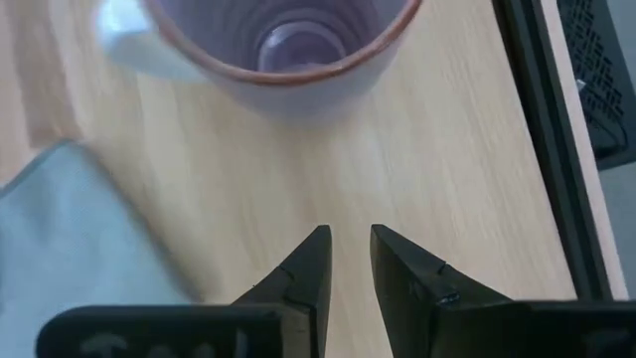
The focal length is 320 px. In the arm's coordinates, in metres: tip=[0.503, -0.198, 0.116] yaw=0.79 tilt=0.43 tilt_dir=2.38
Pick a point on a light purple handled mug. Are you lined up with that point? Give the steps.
Light purple handled mug: pixel (294, 54)
Where the gripper would land: (338, 222)
Offset right in the image ~ -0.027 m
Offset up in the image ~ 0.103 m
Image right, in the arm's axes = (cos(yaw), sin(yaw)) = (cos(0.79), sin(0.79)) = (0.704, 0.710)
Image up, in the arm's axes = (-sin(yaw), cos(yaw)) = (-0.710, 0.704)
Move = offset right * image right + offset up * image up = -0.027 * (0.704, 0.710) + 0.103 * (-0.710, 0.704) = (-0.092, 0.053) m
Goal = tip + move = (0.503, -0.198) + (-0.092, 0.053) = (0.411, -0.145) m
Distance to move = sqrt((-0.092)**2 + 0.053**2) = 0.106 m
Lined up (within 0.02 m)? 0.106 >= 0.02, so no
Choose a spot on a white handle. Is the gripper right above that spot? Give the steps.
White handle: pixel (124, 33)
Where the gripper would land: (338, 222)
Offset right in the image ~ -0.082 m
Offset up in the image ~ 0.073 m
Image right, in the arm's axes = (cos(yaw), sin(yaw)) = (cos(0.79), sin(0.79)) = (0.704, 0.710)
Image up, in the arm's axes = (-sin(yaw), cos(yaw)) = (-0.710, 0.704)
Move = offset right * image right + offset up * image up = -0.082 * (0.704, 0.710) + 0.073 * (-0.710, 0.704) = (-0.110, -0.007) m
Goal = tip + move = (0.503, -0.198) + (-0.110, -0.007) = (0.393, -0.205) m
Distance to move = sqrt((-0.110)**2 + (-0.007)**2) = 0.110 m
Lined up (within 0.02 m)? 0.110 >= 0.02, so no
